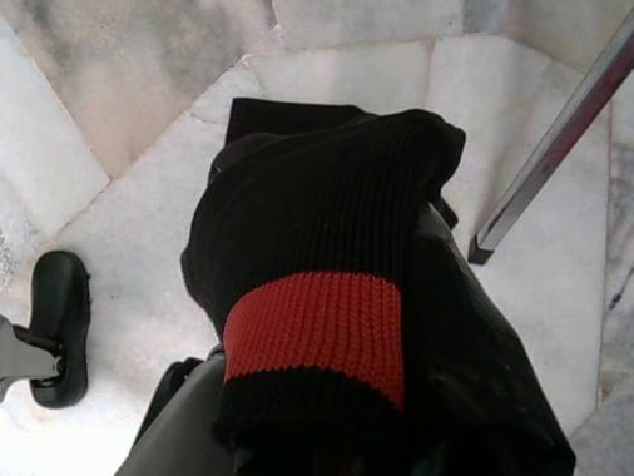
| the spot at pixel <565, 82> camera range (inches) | 26.1 |
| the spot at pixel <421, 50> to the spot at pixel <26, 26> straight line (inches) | 20.3 |
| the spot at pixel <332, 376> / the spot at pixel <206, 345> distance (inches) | 23.4 |
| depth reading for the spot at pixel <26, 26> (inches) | 25.3 |
